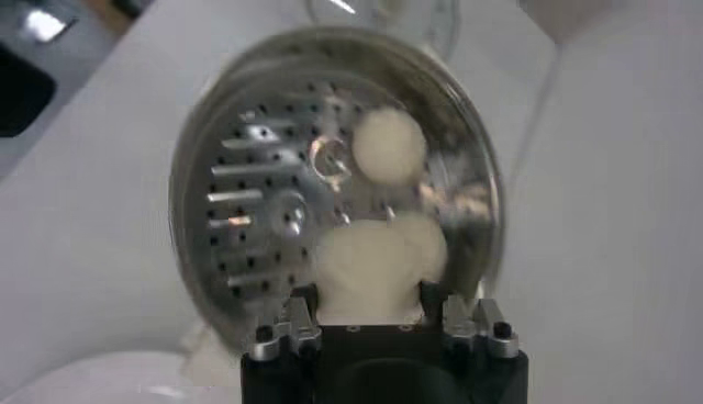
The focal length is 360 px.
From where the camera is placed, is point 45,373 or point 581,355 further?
point 581,355

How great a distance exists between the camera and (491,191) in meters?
0.36

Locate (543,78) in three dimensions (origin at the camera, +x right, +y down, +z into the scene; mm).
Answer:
(371, -256, 705)

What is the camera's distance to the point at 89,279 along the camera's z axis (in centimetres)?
39.3

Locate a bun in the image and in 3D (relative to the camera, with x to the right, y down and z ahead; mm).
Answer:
[368,275], at (9, 42, 233)

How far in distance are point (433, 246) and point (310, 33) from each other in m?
0.21

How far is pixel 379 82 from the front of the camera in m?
0.37

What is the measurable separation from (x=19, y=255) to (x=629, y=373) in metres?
0.66

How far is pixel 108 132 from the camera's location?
16.27 inches

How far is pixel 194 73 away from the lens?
17.98 inches

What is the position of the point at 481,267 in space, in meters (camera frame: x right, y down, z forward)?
(0.122, 0.056, 0.346)

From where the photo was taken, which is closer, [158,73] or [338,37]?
[338,37]

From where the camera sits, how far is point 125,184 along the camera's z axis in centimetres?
41.5

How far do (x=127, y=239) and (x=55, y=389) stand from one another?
15.9cm

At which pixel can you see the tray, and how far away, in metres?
[253, 208], 0.326 metres

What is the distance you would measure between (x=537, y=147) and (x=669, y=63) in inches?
8.32

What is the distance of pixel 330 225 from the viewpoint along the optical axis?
0.35 metres

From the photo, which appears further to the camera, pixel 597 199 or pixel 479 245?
pixel 597 199

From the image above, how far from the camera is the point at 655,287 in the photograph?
40.6 centimetres
